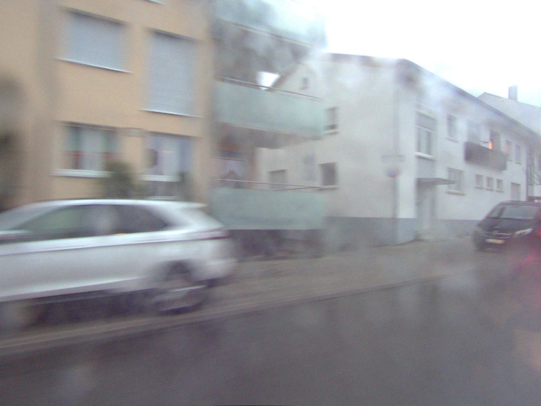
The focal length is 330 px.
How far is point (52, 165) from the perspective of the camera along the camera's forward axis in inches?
311

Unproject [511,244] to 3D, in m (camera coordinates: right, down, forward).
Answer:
(8.33, 1.38, 11.96)

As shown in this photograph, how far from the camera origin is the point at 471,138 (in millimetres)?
21337

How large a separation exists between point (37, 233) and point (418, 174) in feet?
52.7

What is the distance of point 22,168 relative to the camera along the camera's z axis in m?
7.58

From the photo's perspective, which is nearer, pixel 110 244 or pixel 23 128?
pixel 110 244

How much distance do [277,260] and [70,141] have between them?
6269 mm

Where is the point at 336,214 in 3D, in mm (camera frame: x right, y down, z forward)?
(3274, 546, 16866)

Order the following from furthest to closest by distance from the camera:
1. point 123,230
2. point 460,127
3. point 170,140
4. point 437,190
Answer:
1. point 460,127
2. point 437,190
3. point 170,140
4. point 123,230

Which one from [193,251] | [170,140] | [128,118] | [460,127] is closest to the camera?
[193,251]

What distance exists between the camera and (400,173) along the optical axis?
15854 mm

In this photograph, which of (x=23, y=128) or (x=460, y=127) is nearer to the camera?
(x=23, y=128)

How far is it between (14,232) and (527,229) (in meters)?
14.6

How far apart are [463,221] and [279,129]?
580 inches

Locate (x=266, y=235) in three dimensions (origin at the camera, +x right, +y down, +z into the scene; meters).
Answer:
(-0.13, 1.02, 10.66)

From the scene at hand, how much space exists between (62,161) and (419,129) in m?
15.5

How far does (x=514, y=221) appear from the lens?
40.2ft

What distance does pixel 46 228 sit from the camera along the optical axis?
4075 mm

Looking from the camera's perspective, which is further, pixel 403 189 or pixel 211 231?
pixel 403 189

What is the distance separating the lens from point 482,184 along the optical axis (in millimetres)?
21629

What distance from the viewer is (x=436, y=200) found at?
17.5m

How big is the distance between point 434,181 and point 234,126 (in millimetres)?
12108

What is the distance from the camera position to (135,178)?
335 inches
